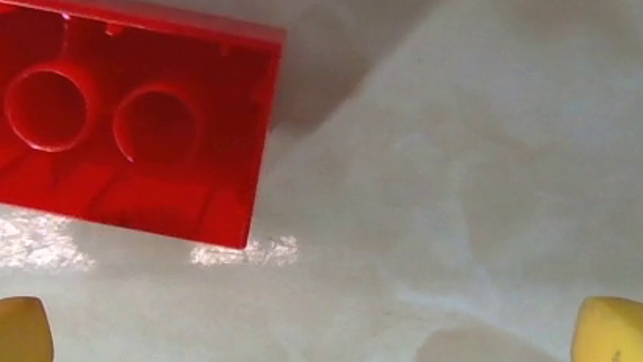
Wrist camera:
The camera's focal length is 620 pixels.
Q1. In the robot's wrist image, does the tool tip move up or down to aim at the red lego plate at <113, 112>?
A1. Up.

